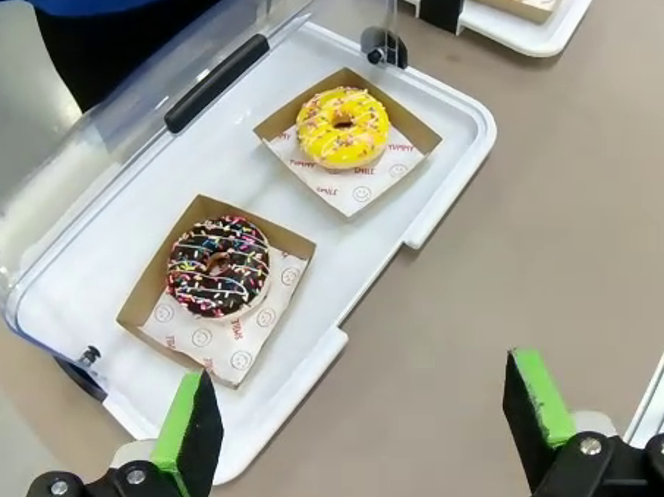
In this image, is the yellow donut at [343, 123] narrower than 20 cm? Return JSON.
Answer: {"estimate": true}
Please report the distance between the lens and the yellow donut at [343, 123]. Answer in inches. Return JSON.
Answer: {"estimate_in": 21.3}
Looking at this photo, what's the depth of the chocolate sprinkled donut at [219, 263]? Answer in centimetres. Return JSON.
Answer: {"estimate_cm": 44.4}
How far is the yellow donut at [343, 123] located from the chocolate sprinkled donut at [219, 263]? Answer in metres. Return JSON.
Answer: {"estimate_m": 0.197}
